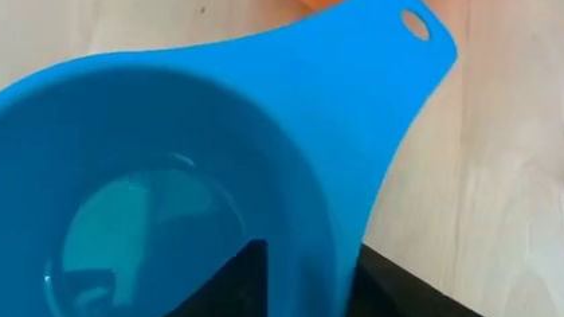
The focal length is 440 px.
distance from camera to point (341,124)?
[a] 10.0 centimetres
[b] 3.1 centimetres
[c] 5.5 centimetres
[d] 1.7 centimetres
[a] 10.0 centimetres
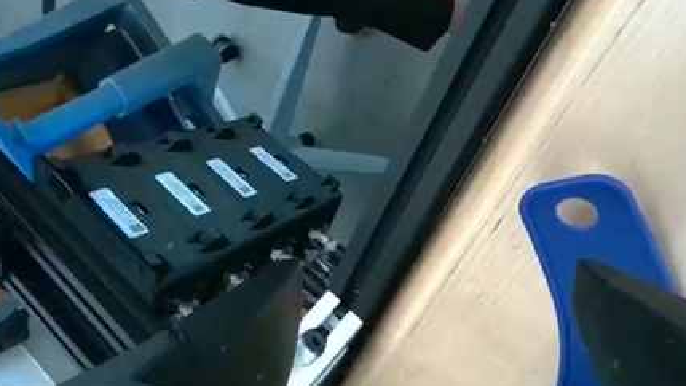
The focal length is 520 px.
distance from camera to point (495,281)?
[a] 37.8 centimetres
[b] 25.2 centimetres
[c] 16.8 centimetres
[c] 16.8 centimetres
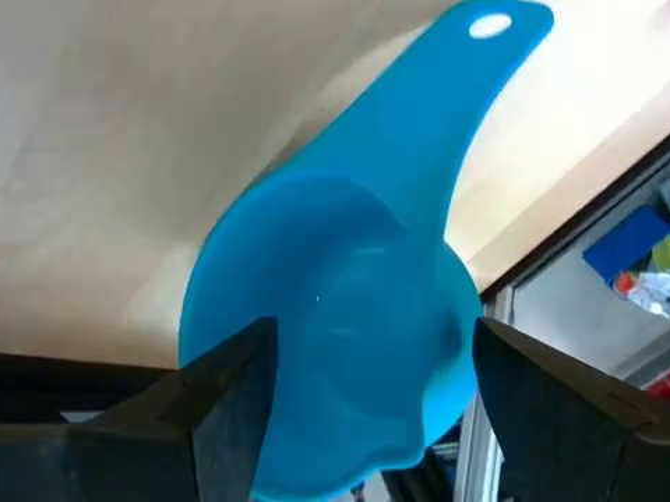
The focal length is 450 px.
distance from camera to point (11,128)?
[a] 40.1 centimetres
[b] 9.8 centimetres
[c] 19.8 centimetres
[b] 9.8 centimetres
